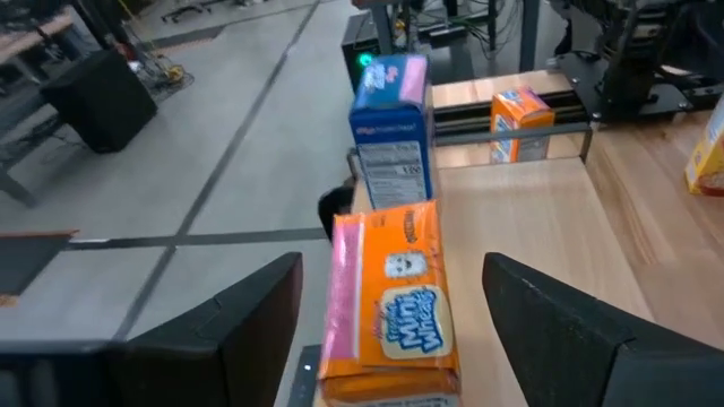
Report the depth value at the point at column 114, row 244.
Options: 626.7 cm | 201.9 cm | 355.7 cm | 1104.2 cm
201.9 cm
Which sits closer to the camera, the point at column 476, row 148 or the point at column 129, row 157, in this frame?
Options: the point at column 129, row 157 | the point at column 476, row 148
the point at column 476, row 148
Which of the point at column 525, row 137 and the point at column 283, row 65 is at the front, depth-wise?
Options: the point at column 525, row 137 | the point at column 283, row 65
the point at column 525, row 137
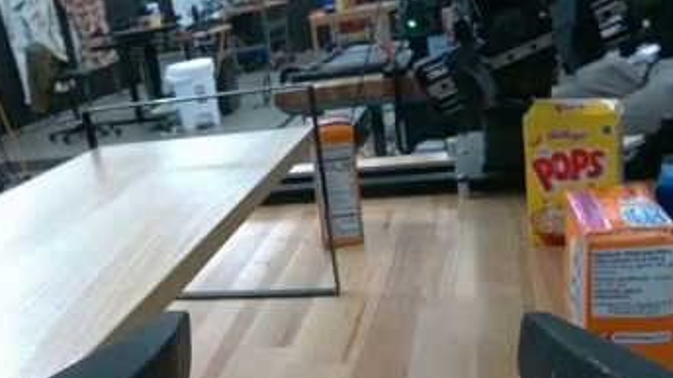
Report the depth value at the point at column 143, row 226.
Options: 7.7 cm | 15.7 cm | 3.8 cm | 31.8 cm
31.8 cm
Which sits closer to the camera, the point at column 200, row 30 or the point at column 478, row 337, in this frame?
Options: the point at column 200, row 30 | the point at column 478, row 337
the point at column 478, row 337
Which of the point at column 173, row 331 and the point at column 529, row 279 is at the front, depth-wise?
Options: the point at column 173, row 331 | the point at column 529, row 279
the point at column 173, row 331
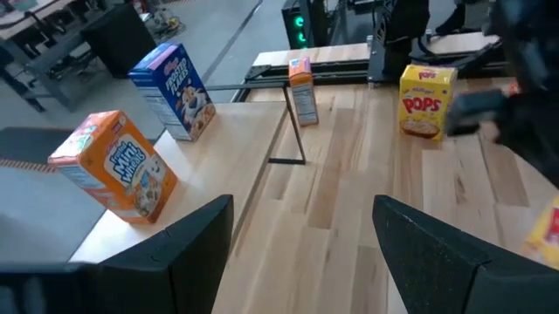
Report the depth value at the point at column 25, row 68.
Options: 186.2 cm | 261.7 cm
261.7 cm
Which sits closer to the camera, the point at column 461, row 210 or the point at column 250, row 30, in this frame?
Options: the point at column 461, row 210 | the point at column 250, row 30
the point at column 461, row 210
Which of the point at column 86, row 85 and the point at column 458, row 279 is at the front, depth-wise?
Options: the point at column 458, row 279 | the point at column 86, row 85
the point at column 458, row 279
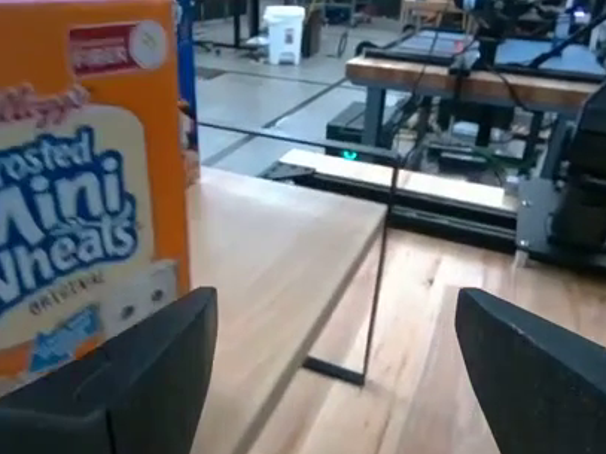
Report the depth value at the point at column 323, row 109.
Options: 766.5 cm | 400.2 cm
400.2 cm
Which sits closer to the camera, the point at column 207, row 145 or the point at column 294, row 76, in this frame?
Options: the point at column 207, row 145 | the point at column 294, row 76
the point at column 207, row 145
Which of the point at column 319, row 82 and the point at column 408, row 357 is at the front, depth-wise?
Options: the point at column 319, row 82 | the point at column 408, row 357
the point at column 408, row 357
